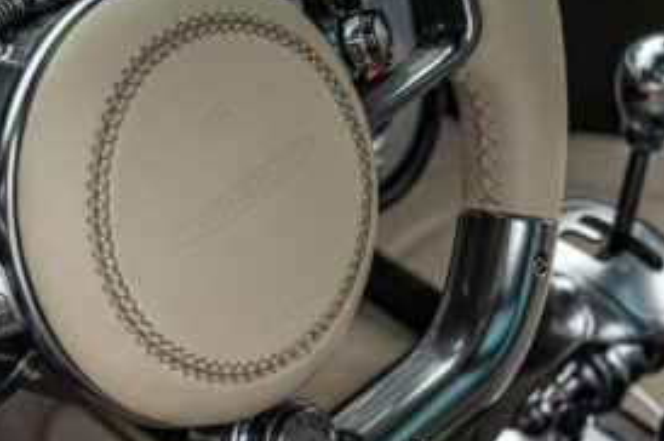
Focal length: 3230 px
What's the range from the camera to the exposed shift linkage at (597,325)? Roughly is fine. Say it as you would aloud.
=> one hundred forty-six centimetres
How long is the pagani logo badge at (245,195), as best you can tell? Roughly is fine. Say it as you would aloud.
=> six centimetres
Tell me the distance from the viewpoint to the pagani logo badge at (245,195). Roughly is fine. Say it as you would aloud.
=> one hundred five centimetres
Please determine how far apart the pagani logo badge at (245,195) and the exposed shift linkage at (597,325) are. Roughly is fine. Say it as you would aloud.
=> forty-five centimetres
